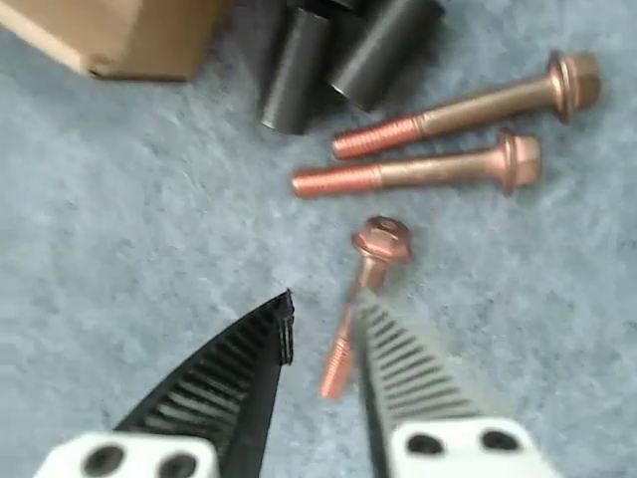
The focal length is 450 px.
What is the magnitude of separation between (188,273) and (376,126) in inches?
3.59

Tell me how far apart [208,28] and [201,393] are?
0.115m

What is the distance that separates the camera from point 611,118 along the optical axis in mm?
133

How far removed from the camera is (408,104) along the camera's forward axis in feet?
0.469

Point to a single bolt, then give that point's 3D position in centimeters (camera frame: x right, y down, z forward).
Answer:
(378, 243), at (2.0, 0.1, 15.0)

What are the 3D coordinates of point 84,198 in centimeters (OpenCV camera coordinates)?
(-9.1, -1.6, 17.6)

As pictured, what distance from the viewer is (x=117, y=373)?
0.197 m

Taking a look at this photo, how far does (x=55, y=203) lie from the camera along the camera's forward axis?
17.9 cm

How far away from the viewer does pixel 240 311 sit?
17.6 centimetres

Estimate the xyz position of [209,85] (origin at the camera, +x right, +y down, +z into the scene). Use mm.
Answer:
(-37, -52, 154)

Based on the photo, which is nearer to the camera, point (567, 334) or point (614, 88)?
point (614, 88)

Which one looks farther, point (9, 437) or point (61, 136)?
point (9, 437)

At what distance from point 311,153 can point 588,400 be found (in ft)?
0.429

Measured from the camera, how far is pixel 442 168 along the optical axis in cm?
13.9

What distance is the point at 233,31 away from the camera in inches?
5.80

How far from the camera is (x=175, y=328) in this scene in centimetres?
18.5

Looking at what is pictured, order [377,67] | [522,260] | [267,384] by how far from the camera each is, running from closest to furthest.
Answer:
[267,384], [377,67], [522,260]

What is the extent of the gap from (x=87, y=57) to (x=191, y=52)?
45mm
